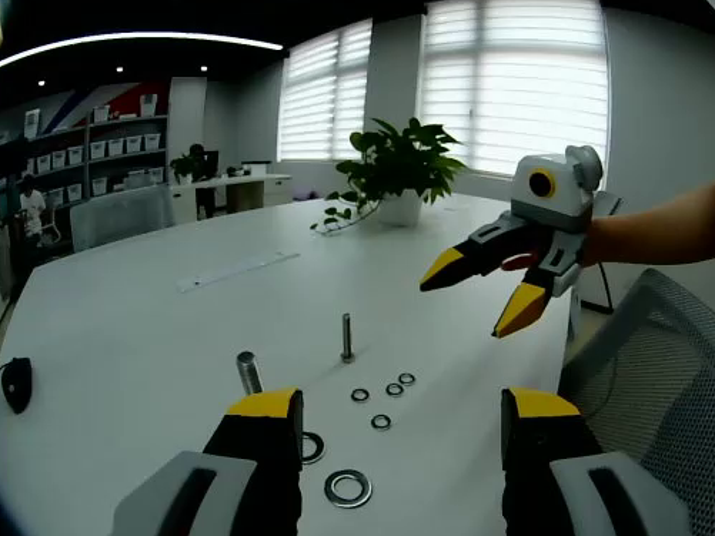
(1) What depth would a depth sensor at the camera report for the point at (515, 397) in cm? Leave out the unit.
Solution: 8.9
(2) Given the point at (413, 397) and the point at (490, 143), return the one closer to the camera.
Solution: point at (413, 397)
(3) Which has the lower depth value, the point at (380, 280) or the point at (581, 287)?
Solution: point at (380, 280)
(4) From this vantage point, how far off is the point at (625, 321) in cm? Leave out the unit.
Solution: 22.4
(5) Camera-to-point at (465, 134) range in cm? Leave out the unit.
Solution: 227.5
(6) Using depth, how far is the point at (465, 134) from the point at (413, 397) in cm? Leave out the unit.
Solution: 251.4
